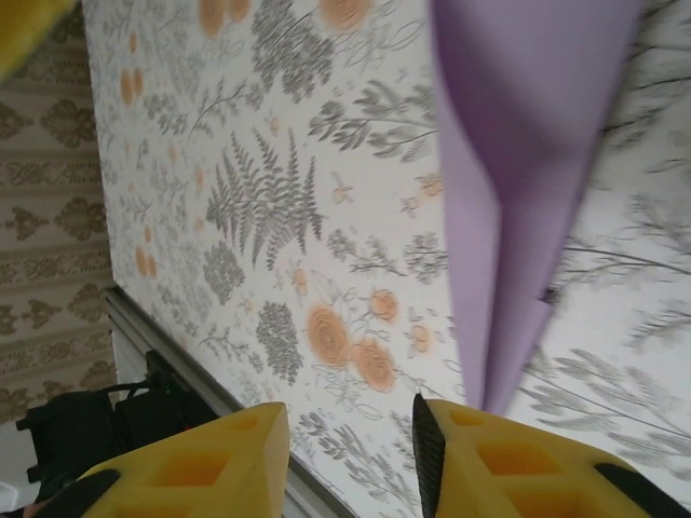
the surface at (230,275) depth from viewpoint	14 inches.
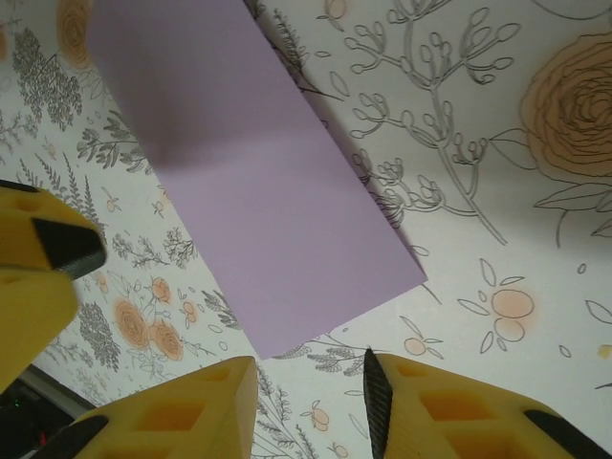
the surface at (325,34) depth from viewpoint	5 inches.
